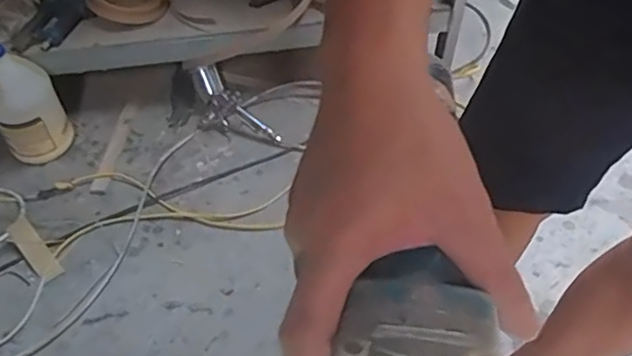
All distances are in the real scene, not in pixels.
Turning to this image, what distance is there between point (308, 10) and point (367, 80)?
115.3 cm

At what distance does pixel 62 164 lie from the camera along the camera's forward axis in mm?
1371

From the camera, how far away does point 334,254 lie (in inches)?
10.17

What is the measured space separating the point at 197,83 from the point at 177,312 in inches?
23.18

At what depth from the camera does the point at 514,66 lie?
0.568 metres

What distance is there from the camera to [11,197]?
1283 mm

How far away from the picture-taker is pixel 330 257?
0.846 ft

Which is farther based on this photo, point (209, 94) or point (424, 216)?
point (209, 94)

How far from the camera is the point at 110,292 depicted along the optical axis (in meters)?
1.121

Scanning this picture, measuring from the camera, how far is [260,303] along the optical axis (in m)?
1.112

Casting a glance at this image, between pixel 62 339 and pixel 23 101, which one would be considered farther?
pixel 23 101

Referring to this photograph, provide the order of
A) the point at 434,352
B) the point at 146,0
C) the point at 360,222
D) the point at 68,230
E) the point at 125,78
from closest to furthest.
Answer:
the point at 434,352
the point at 360,222
the point at 68,230
the point at 146,0
the point at 125,78

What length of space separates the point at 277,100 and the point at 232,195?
0.305 meters

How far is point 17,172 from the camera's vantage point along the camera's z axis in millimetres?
1335

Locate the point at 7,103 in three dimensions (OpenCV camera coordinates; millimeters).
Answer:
(-656, -158, 1212)

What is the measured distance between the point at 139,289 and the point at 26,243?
27.5cm

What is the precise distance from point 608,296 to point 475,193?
528 millimetres

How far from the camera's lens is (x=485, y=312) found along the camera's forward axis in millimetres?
253

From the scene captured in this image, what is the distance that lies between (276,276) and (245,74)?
569 millimetres

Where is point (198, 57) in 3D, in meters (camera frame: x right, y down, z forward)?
(-0.281, -0.289, 1.391)

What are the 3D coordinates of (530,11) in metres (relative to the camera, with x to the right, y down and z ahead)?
(0.199, -0.155, 0.557)

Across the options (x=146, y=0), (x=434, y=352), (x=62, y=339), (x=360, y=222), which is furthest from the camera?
(x=146, y=0)

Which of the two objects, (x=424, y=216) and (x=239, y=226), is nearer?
(x=424, y=216)
